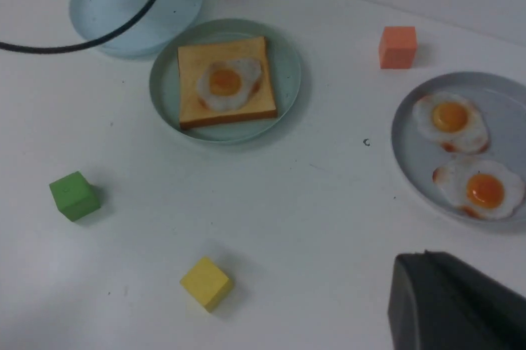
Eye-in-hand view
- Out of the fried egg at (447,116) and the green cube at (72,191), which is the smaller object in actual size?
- the green cube
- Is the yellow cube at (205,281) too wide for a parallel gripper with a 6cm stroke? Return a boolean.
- false
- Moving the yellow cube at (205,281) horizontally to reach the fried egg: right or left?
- right
